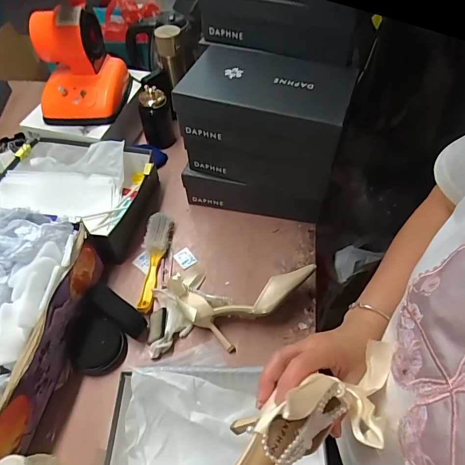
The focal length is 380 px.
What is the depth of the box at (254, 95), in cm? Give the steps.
Edges: (172, 90), (343, 120)
Real span across the view ≈ 32.3 cm
Apparent span = √((343 - 172)² + (120 - 90)²) = 174 px
Depth = focal length × real span / apparent span = 380 × 32.3 / 174 = 70.5 cm
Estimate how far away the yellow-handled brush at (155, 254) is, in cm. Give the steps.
Edges: (164, 213), (140, 312)
Real span across the view ≈ 21.0 cm
Apparent span = √((164 - 140)² + (312 - 213)²) = 102 px
Depth = focal length × real span / apparent span = 380 × 21.0 / 102 = 78.2 cm
